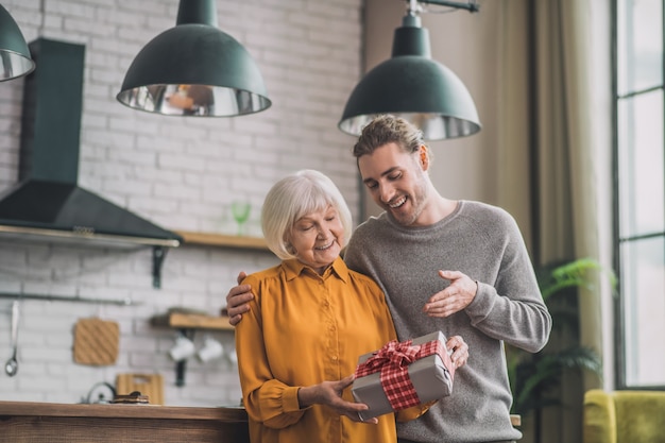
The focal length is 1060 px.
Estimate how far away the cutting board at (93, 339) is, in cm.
609.0
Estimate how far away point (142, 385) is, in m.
6.137
